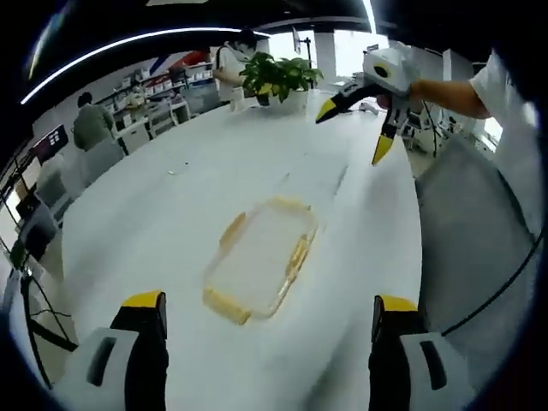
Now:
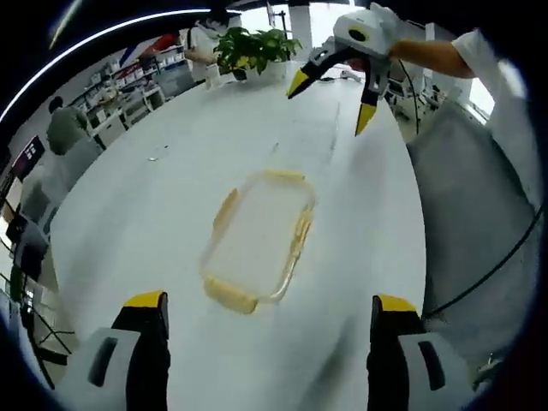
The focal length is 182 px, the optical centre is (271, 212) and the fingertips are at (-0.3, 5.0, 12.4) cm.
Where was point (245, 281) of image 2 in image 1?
[242, 296]
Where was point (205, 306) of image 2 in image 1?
[203, 313]
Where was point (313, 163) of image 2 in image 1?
[321, 194]
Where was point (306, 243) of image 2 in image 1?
[303, 268]
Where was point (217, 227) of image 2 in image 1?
[222, 245]
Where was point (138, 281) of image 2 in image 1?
[141, 282]
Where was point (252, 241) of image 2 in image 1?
[252, 261]
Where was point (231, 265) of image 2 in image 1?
[231, 280]
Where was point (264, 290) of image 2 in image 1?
[257, 306]
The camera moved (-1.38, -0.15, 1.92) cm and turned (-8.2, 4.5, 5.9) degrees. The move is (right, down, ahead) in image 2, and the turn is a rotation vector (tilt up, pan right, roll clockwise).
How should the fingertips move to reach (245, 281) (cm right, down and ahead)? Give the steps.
Same point in image 1: (242, 296)
Lens distortion: too large to triangulate
Estimated depth ≈ 19.1 cm
Right of the camera ≈ -2.9 cm
Down from the camera ≈ 7.7 cm
Offset = (right, down, depth) - fingertips = (-2.9, 7.7, 19.1) - (-0.3, 5.0, 12.4) = (-2.6, 2.7, 6.7) cm
Between the fingers? no
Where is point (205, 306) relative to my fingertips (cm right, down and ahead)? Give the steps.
Same point in image 1: (203, 313)
Lens distortion: too large to triangulate
Estimated depth ≈ 17.7 cm
Right of the camera ≈ -7.6 cm
Down from the camera ≈ 10.8 cm
Offset = (right, down, depth) - fingertips = (-7.6, 10.8, 17.7) - (-0.3, 5.0, 12.4) = (-7.3, 5.8, 5.3) cm
Between the fingers? no
